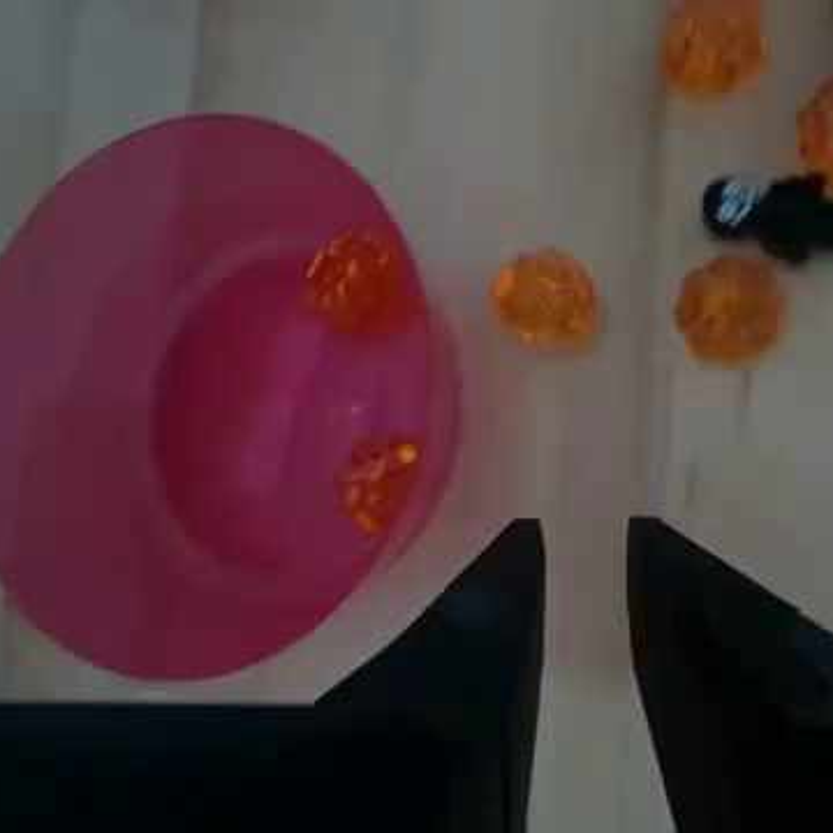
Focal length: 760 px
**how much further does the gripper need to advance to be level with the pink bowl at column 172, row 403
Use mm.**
The pink bowl at column 172, row 403: 98 millimeters.

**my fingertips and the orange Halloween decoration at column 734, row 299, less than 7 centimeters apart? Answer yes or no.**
no

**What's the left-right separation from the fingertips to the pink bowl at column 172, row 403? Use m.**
Estimate: 0.102 meters left.

